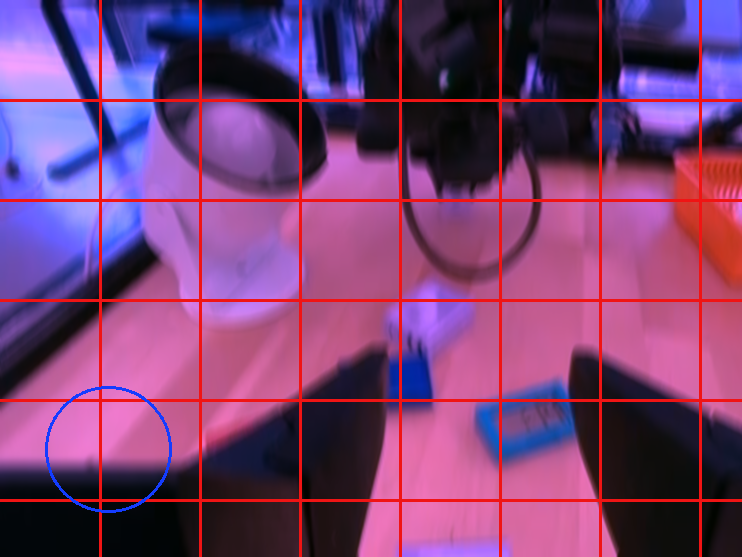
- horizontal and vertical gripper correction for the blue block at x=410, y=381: 25 mm left, then 119 mm down.
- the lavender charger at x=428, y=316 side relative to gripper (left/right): Left.
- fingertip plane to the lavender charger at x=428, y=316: 239 mm.
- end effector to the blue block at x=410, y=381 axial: 194 mm.
